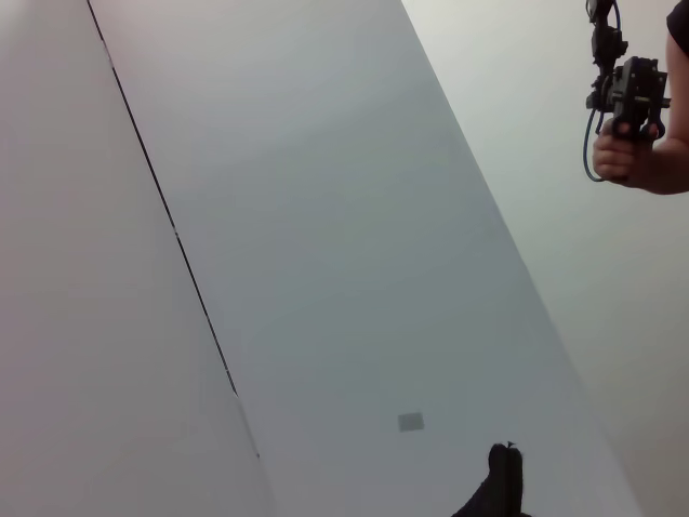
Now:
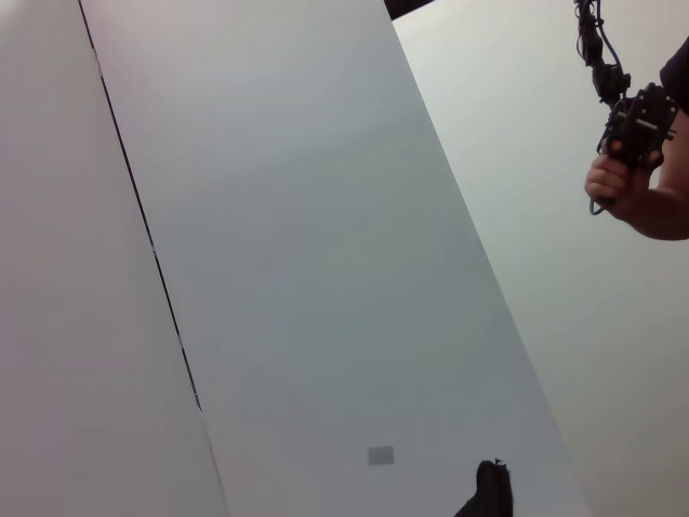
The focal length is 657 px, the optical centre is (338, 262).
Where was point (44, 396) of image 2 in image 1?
[88, 387]
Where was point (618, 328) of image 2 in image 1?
[643, 282]
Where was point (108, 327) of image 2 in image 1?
[142, 316]
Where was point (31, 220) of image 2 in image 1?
[61, 219]
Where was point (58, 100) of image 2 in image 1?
[76, 98]
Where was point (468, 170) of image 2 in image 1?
[484, 133]
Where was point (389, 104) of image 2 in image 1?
[400, 78]
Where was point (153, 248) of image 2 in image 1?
[177, 236]
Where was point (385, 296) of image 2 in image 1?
[406, 270]
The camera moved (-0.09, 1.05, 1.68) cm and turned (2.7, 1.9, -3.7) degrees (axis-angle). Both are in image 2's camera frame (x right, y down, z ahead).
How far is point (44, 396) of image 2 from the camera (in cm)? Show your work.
In image 1: (88, 387)
Lens distortion: small
With the camera's turn undone = (88, 387) rotated by (-2.7, -1.9, 3.7) degrees = (51, 404)
Disparity in y = 404 − 396 = 8 px, too small to triangulate
Depth ≈ 58.6 cm
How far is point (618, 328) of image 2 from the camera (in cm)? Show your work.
In image 1: (643, 282)
Lens distortion: small
With the camera's turn undone = (643, 282) rotated by (-2.7, -1.9, 3.7) degrees = (615, 331)
Disparity in x = 615 − 618 = -3 px, too small to triangulate
Depth ≈ 172.3 cm
